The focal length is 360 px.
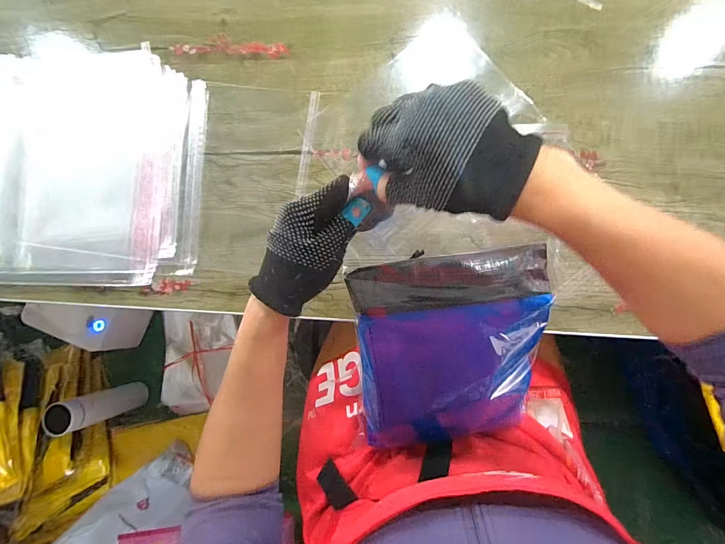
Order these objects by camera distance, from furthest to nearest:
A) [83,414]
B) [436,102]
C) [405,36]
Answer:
[83,414] > [405,36] > [436,102]

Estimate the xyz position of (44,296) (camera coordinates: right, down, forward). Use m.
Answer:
(-0.461, 0.035, 0.528)

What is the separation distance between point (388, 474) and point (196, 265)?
1.156 feet

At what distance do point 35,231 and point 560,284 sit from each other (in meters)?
0.70

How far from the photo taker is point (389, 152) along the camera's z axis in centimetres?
24.2

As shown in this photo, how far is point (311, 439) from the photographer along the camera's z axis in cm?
49.3

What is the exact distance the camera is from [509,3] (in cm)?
48.8

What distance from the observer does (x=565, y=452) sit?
17.90 inches

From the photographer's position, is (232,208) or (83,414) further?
(83,414)

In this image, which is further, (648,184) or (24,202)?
(24,202)

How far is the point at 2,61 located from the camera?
1.755ft

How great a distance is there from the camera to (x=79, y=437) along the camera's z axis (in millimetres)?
766

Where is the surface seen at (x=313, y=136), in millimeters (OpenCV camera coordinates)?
(-66, -181, 486)

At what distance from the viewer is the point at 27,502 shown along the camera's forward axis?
2.248 ft

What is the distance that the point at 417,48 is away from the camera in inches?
19.31

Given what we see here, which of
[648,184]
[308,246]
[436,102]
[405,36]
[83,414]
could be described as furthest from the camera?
[83,414]

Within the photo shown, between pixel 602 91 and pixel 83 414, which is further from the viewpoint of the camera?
pixel 83 414

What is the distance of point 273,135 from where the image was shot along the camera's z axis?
1.623 ft

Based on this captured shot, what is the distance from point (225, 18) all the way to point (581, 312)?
62.0cm

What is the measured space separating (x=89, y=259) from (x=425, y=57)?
523 millimetres

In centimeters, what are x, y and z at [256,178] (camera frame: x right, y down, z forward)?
(-14.1, -12.4, 48.6)

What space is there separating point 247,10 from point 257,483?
1.972 ft
